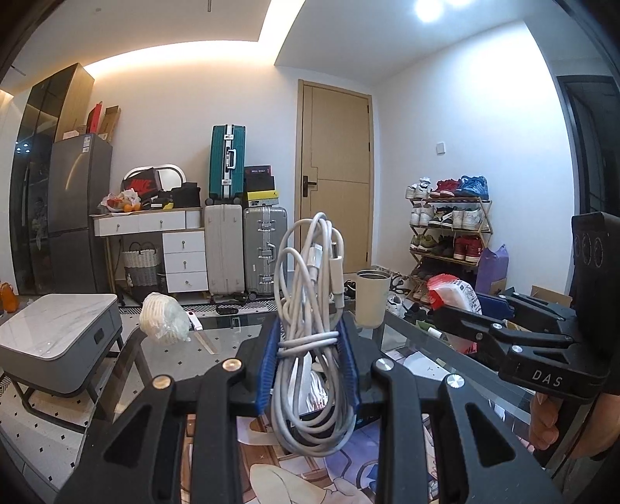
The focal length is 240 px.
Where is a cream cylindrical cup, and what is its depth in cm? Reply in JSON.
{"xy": [371, 299], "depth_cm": 51.4}
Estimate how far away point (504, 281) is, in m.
1.167
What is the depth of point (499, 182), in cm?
118.0
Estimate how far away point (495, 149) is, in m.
1.156
